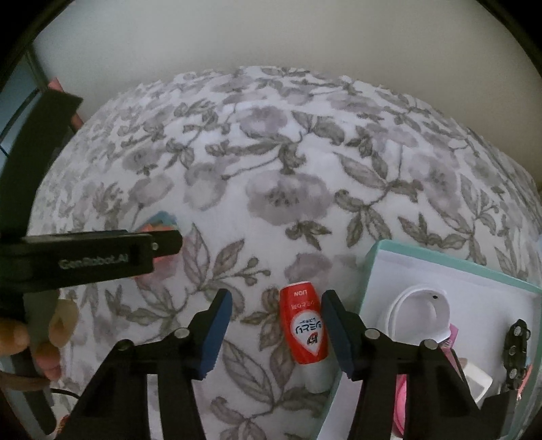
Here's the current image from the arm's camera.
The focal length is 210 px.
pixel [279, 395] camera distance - 4.6 in
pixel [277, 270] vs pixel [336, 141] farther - pixel [336, 141]
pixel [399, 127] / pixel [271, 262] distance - 9.1 in
